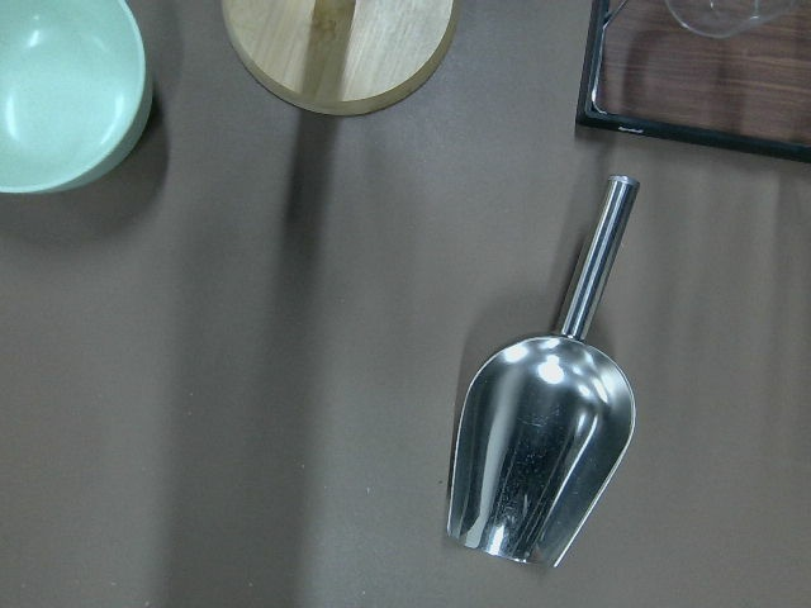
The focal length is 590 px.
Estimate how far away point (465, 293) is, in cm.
37.3
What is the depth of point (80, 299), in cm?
36.5
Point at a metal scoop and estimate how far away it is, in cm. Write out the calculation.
Location: (545, 462)
Opposite edges: (514, 342), (635, 414)
Size in pixels = sqrt((635 - 514)^2 + (414 - 342)^2) = 141 px
Real size ≈ 8.0 cm
Depth = focal length * real size / size in pixels = 590 * 8.0 / 141 = 33.5 cm
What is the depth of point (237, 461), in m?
0.366
